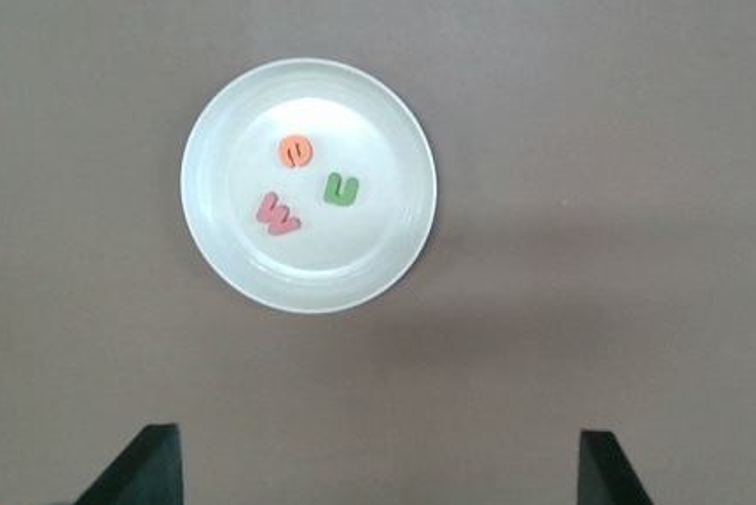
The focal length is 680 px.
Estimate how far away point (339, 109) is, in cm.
53.3
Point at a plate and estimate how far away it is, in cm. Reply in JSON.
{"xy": [308, 163], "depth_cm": 53.9}
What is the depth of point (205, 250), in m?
0.53
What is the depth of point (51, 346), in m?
0.57
